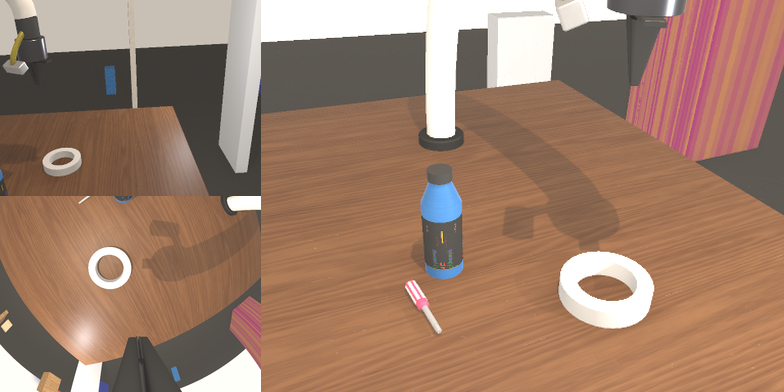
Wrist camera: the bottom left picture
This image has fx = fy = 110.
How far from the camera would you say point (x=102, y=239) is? approximately 0.280 m
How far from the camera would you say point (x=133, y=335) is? approximately 0.429 m
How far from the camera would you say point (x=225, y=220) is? approximately 0.255 m
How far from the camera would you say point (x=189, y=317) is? approximately 0.414 m
